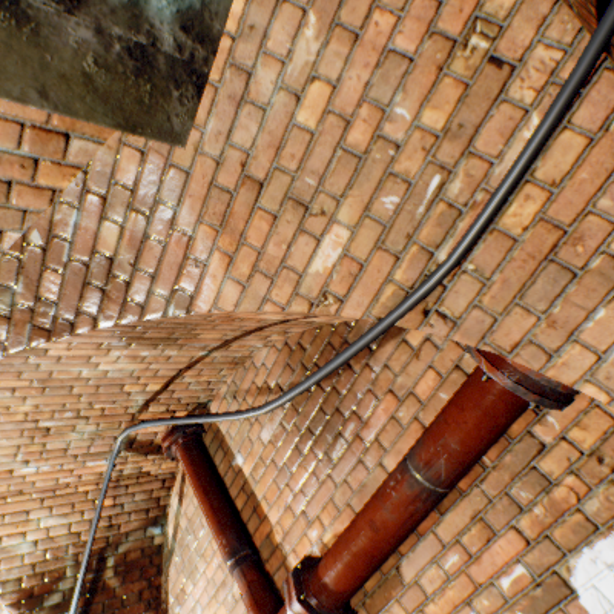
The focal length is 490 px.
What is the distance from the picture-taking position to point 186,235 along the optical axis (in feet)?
6.37

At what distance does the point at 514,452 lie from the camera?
76.6 inches

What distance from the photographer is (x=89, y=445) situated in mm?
3158

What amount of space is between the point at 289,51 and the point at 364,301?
0.88m

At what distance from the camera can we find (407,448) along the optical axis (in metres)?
2.29

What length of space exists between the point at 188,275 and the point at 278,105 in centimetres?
74

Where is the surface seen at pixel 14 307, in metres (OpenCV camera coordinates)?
(-1.32, 0.00, 2.07)

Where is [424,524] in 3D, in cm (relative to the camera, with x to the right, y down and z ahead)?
(50, 96, 220)

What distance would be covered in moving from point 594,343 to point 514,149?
0.60 m

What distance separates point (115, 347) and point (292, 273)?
1137 mm

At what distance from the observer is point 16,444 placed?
2798 mm

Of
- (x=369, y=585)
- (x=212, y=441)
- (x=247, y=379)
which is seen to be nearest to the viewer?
(x=369, y=585)

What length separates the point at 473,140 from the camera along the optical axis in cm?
160

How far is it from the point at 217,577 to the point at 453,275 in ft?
9.36

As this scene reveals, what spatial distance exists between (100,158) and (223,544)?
2.39 meters

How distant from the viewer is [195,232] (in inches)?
76.1

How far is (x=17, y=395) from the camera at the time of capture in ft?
8.30

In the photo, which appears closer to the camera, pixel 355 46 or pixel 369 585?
pixel 355 46

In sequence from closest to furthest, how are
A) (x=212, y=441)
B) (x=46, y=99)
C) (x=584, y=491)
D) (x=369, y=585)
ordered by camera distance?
(x=46, y=99), (x=584, y=491), (x=369, y=585), (x=212, y=441)

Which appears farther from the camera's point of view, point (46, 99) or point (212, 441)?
point (212, 441)

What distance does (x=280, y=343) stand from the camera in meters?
3.00

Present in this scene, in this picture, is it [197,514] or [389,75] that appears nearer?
[389,75]

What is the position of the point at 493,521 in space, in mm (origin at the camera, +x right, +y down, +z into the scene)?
(710, 838, 1982)
